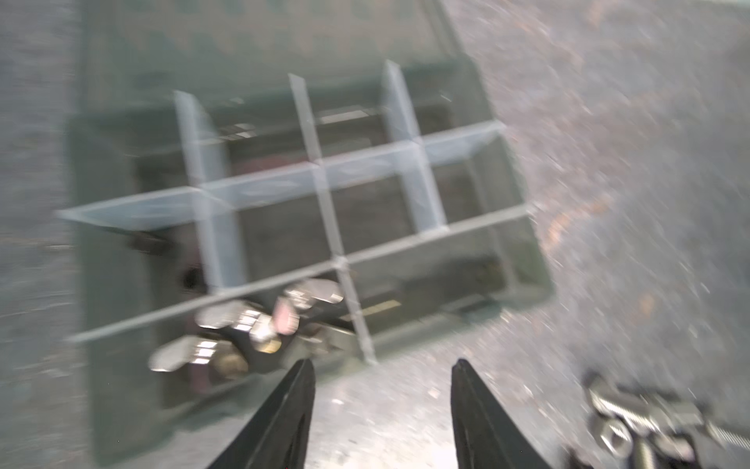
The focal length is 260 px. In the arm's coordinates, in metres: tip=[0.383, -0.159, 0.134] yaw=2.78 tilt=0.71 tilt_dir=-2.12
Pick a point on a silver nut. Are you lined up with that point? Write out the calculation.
Silver nut: pixel (613, 437)
Where the gripper would land if it went straight down: (359, 343)
Offset right in the image ≈ 0.218 m
Offset up in the image ≈ -0.084 m
Image right, in the arm's axes = (cos(yaw), sin(yaw)) = (cos(2.78), sin(2.78)) = (-0.935, 0.354)
Image up, in the arm's axes = (-sin(yaw), cos(yaw)) = (-0.354, -0.935)
Move = offset right · image right + offset up · image up = 0.218 · (-0.935, 0.354) + (-0.084) · (-0.354, -0.935) = (-0.174, 0.156) m
Target = tip + move = (0.383, -0.159) + (-0.174, 0.156) = (0.209, -0.003) m
Length of the move = √((-0.174)² + 0.156²) = 0.234 m
Lined up (within 0.02 m)? 0.234 ≥ 0.02, so no
